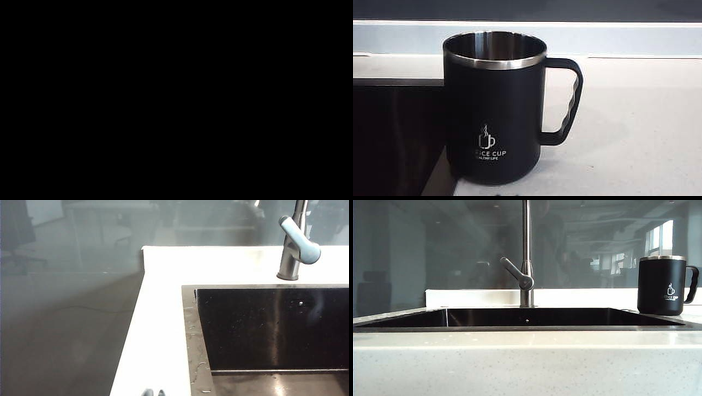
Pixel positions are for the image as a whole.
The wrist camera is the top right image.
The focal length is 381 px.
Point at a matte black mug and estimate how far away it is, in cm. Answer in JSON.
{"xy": [495, 107], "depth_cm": 28.2}
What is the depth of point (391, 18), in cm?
61.5
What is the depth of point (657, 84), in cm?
52.4
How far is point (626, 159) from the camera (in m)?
0.352
